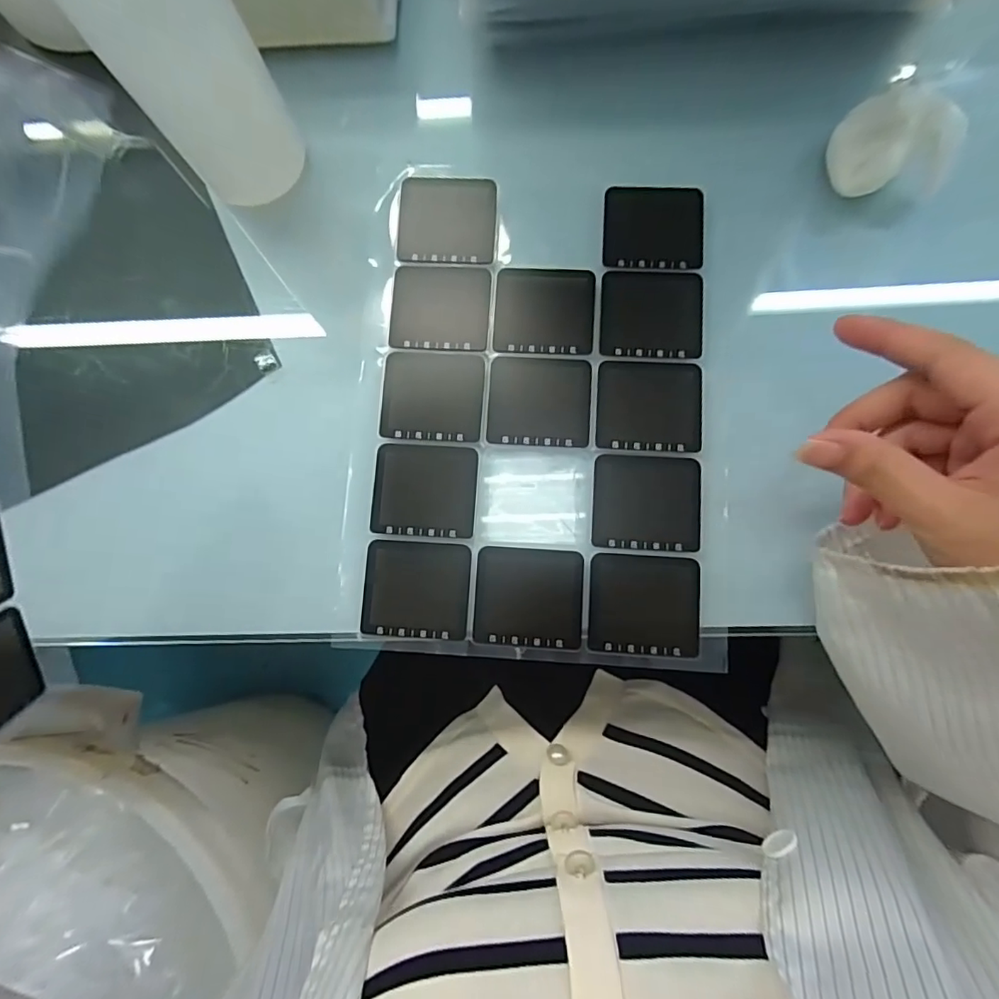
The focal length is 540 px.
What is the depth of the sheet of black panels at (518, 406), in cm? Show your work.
Opposite edges: (486, 179), (486, 645)
True size ≈ 25.5 cm
Size in pixels = 645 − 179 = 466 px
Depth = focal length × true size ÷ size in pixels = 540 × 25.5 ÷ 466 = 29.5 cm
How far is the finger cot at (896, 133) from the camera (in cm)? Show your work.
Opposite edges: (828, 140), (963, 140)
True size ≈ 7.0 cm
Size in pixels = 963 − 828 = 135 px
Depth = focal length × true size ÷ size in pixels = 540 × 7.0 ÷ 135 = 28.0 cm
